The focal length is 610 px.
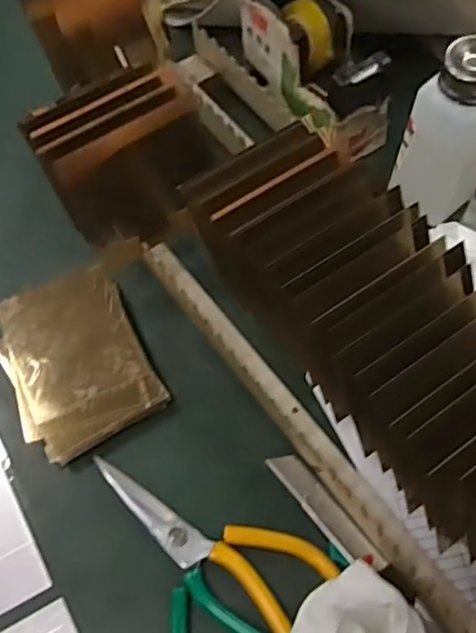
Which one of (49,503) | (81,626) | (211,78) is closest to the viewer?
(81,626)

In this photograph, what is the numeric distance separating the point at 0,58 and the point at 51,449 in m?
0.37

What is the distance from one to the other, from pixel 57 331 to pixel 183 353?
0.09 m

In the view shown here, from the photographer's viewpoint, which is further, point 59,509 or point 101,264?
point 101,264

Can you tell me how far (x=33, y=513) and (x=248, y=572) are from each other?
142 mm

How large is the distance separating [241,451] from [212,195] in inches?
6.41

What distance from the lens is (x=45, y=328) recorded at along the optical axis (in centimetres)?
43.1

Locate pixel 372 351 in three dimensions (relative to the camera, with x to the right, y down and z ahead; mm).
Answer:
(76, 20, 336)

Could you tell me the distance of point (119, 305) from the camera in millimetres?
438

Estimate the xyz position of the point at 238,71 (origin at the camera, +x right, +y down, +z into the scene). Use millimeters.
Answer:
(2, -197, 524)

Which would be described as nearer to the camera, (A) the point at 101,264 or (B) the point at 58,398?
(B) the point at 58,398

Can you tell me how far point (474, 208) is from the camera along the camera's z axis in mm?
485

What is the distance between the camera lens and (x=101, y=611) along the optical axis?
0.35 metres

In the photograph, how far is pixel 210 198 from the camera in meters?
0.38

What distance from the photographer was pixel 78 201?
0.40 metres

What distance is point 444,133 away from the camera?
0.42 meters

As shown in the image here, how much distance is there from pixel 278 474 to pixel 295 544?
0.146 ft

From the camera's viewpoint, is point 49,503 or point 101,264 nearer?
point 49,503

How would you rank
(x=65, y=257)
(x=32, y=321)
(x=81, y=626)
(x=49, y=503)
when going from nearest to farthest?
(x=81, y=626), (x=49, y=503), (x=32, y=321), (x=65, y=257)

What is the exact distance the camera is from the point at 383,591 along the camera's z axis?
0.30 meters

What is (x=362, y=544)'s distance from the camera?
1.142 ft

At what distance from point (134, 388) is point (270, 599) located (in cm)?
16.2

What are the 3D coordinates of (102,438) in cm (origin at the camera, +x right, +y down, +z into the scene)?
(-8.8, 8.1, 39.6)
